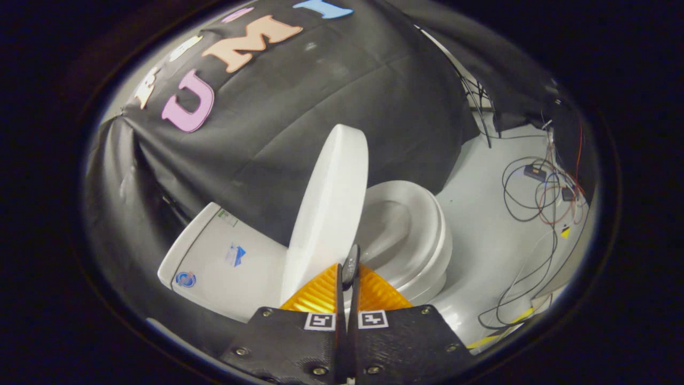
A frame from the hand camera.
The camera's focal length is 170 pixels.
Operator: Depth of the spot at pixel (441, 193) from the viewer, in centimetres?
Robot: 69.4
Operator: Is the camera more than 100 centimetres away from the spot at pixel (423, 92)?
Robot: no
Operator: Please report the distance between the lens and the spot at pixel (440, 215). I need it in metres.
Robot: 0.284
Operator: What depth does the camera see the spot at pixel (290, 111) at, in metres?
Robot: 0.530
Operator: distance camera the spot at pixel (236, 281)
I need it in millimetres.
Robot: 314
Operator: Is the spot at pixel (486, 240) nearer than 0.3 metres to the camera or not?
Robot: no
